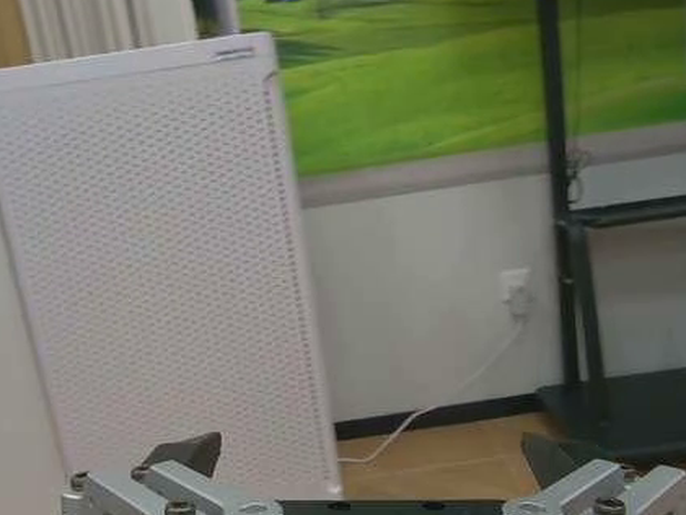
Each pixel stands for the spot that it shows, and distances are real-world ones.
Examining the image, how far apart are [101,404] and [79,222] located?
0.36 m

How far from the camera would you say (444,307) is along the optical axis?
1.79 m

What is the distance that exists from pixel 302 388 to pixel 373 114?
2.578 feet

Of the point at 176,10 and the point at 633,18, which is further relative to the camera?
the point at 633,18

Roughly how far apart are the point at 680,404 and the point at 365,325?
832 mm

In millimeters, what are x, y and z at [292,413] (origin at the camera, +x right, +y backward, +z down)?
(-101, -1267, 313)

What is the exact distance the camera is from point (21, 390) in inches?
49.99

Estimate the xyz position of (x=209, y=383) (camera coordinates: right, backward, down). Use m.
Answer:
(-0.263, -1.247, 0.250)

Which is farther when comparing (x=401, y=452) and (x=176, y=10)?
(x=401, y=452)

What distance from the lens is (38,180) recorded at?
1.17 m

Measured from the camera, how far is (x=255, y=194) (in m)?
1.20

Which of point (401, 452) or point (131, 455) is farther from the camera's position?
point (401, 452)

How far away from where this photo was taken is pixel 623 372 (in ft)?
6.05

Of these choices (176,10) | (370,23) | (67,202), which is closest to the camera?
(67,202)

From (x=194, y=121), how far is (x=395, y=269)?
0.78 m

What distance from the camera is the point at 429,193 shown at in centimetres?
174.1

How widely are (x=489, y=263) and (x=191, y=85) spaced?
0.97 meters

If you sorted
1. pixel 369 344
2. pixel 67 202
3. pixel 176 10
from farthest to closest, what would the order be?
pixel 369 344, pixel 176 10, pixel 67 202

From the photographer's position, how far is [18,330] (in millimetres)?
1249

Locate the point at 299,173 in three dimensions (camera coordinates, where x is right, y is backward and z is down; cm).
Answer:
(-11.5, -169.1, -21.6)

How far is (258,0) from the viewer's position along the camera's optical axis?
1645 millimetres

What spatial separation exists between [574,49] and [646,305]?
0.73m

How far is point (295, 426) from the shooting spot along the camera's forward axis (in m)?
1.27
